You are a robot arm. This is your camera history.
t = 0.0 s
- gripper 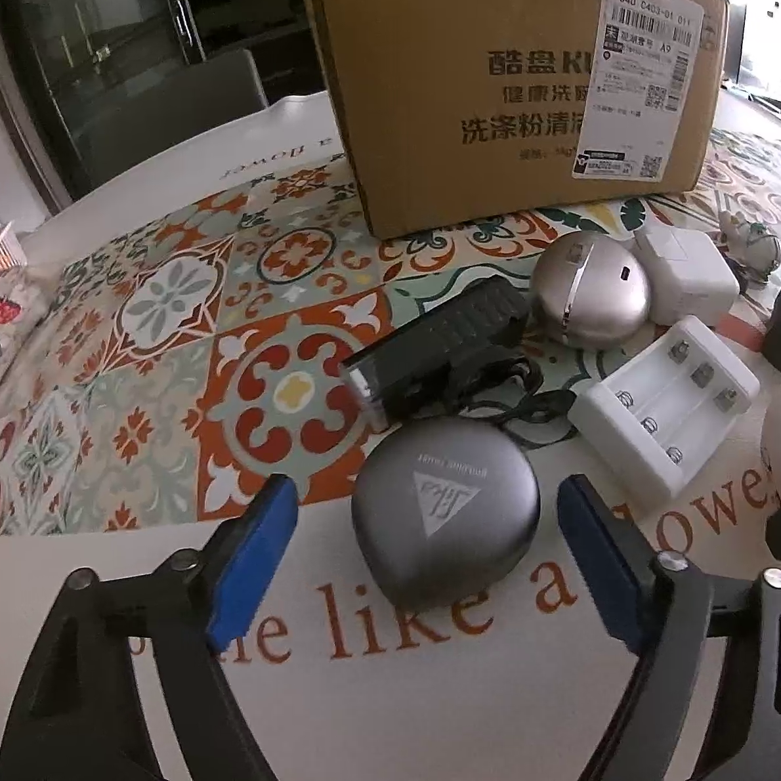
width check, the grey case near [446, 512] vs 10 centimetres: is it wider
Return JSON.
{"answer": false}
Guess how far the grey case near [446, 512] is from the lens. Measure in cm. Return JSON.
{"answer_cm": 10}
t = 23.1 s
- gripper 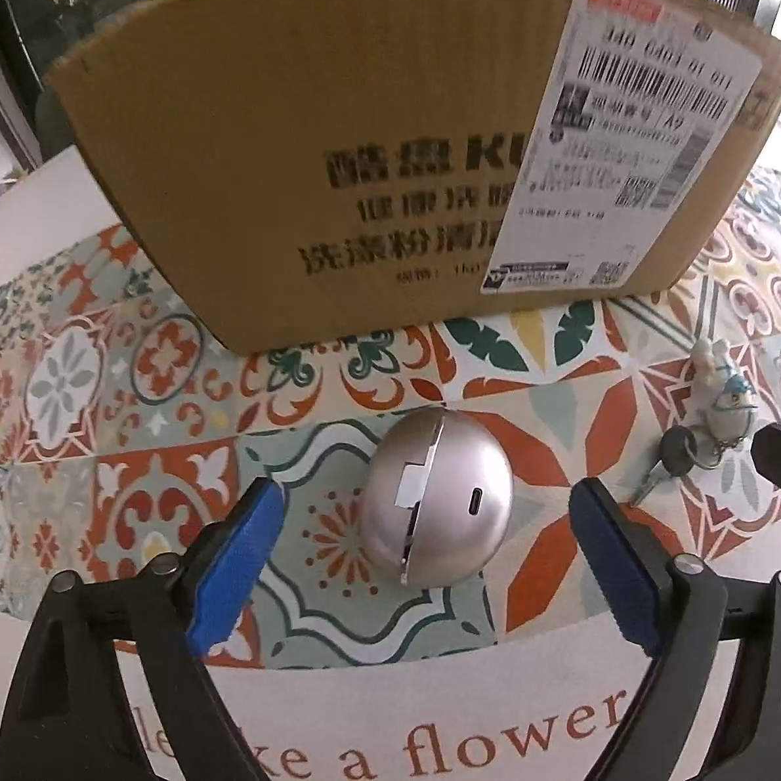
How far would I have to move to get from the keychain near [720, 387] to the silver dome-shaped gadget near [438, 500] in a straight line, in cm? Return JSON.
{"answer_cm": 14}
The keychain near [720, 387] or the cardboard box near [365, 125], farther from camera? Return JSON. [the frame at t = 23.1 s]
{"answer": "keychain"}
